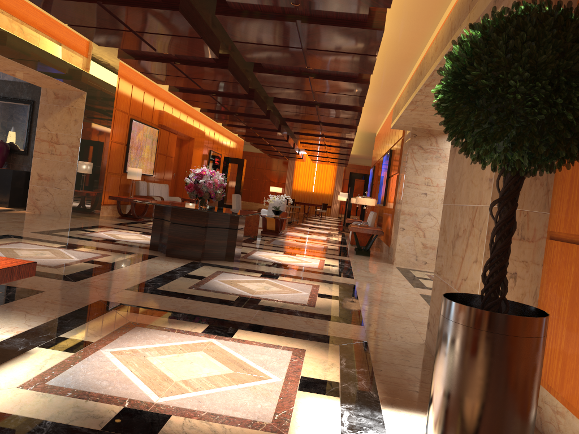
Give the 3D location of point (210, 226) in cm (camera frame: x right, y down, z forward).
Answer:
(-116, 44, 731)

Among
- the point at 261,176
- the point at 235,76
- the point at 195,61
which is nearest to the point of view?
the point at 195,61

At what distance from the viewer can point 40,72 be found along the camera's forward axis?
9144mm

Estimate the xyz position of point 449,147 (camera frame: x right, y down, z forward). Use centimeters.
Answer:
(313, -97, 977)

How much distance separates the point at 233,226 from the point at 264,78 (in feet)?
11.6

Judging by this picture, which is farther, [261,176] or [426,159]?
[261,176]

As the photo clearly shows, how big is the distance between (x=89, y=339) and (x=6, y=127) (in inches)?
422

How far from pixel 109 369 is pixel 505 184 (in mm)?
2293

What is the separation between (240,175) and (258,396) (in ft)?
68.5

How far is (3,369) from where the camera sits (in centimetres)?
264

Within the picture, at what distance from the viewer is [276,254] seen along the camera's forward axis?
30.1ft

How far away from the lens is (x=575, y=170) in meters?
2.63

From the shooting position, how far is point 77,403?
2366mm

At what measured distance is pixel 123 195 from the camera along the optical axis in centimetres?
1346

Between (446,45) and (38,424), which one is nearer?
(38,424)

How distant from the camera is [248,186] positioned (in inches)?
1382

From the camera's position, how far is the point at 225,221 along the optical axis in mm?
7450

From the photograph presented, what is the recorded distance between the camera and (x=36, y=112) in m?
12.0

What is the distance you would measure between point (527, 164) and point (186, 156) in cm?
1752

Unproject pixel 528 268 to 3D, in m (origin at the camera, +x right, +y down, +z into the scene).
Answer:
(1.41, 0.42, 2.94)

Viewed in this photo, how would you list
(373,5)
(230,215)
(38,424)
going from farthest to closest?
1. (230,215)
2. (373,5)
3. (38,424)

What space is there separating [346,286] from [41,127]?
7977 millimetres

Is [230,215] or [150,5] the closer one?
[150,5]
